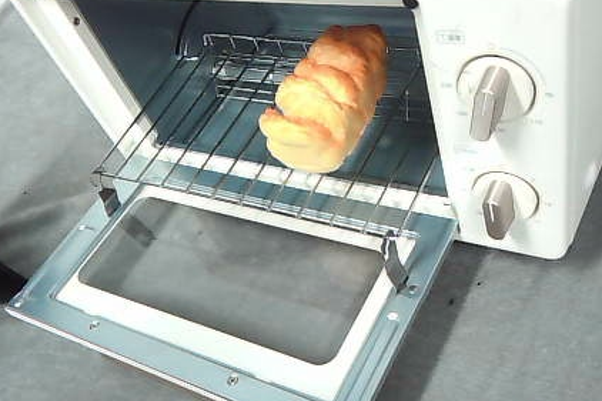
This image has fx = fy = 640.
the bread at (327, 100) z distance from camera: 38.8 centimetres
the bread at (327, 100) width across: 5.6 centimetres
